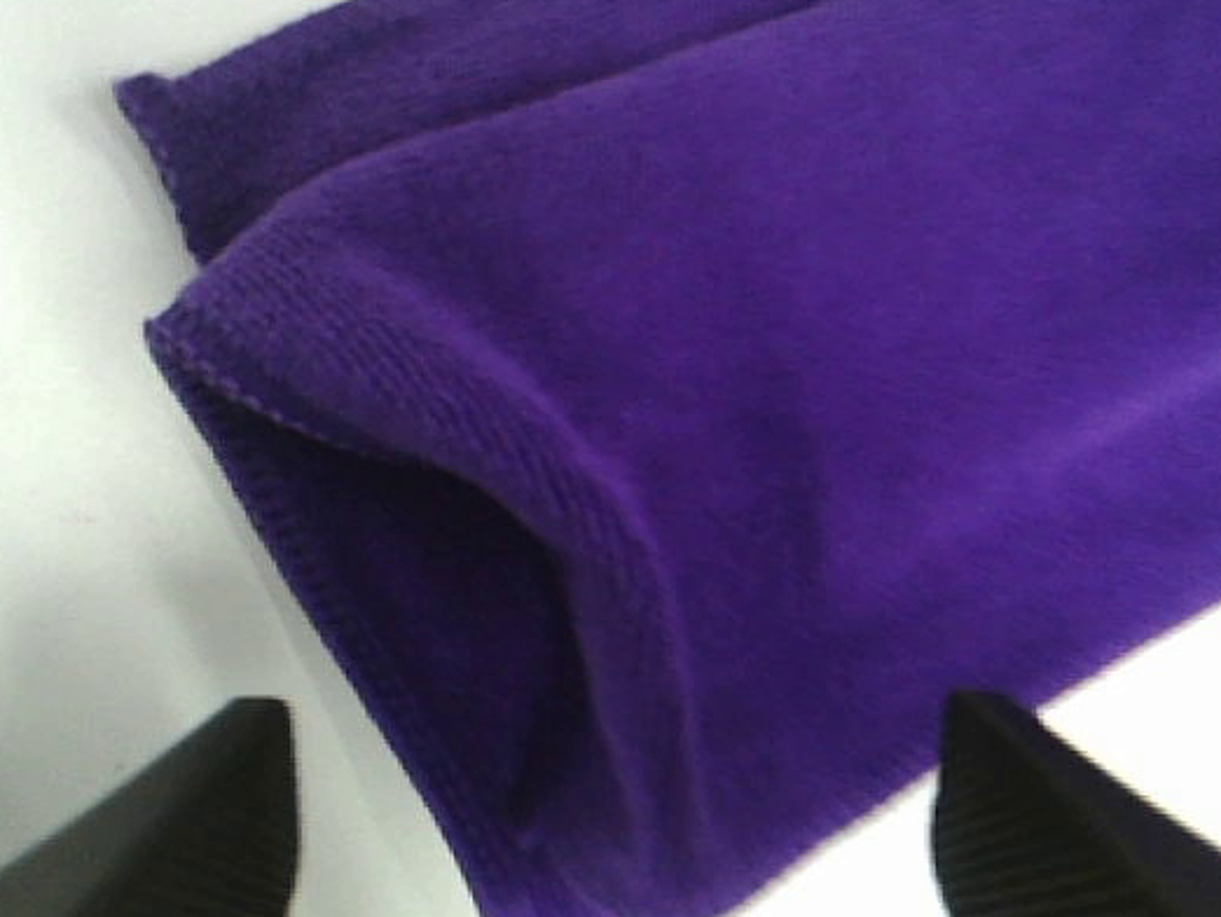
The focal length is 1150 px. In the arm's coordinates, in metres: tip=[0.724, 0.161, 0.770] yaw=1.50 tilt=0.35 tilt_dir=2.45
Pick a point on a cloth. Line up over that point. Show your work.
Cloth: pixel (700, 368)
Going straight down, the gripper lands at: (563, 702)
Error right in the picture ≈ 0.017 m
Error up in the picture ≈ 0.043 m
Picture right, in the arm's axes = (cos(yaw), sin(yaw)) = (cos(1.50), sin(1.50)) = (0.071, 0.997)
Picture up, in the arm's axes = (-sin(yaw), cos(yaw)) = (-0.997, 0.071)
Move = error right × picture right + error up × picture up = 0.017 × (0.071, 0.997) + 0.043 × (-0.997, 0.071) = (-0.042, 0.020) m
Target = tip + move = (0.724, 0.161) + (-0.042, 0.020) = (0.682, 0.181) m
Length of the move = √((-0.042)² + 0.020²) = 0.047 m
Lined up to begin with (within 0.02 m)? 0.047 ≥ 0.02, so no
